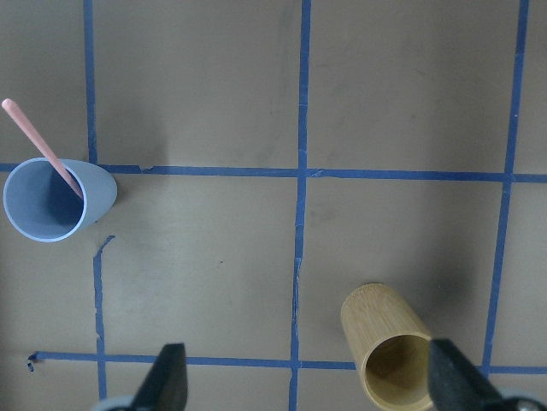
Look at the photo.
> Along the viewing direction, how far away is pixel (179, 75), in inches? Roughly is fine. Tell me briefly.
Depth: 18 inches.
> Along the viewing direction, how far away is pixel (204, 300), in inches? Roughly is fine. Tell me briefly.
Depth: 19 inches.
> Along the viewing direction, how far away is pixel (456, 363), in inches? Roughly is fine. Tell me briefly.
Depth: 5 inches.
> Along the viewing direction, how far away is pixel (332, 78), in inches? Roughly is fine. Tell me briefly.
Depth: 17 inches.
